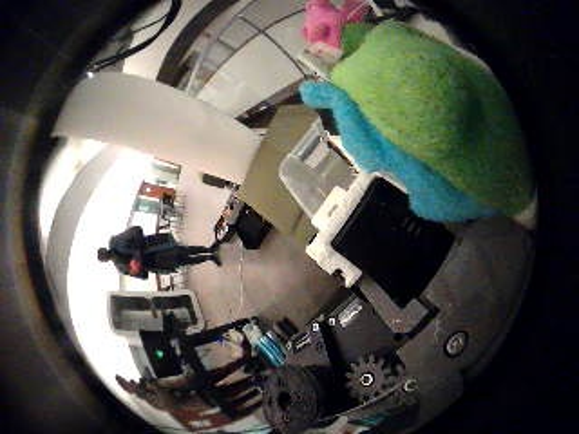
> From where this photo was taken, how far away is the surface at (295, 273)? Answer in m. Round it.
1.12 m.
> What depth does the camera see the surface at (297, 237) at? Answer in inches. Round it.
25 in.
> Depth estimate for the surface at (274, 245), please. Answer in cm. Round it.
132 cm.
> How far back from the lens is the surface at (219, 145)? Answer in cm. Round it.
90 cm.
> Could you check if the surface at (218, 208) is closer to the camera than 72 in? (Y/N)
N.
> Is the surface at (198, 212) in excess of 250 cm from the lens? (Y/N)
Y.
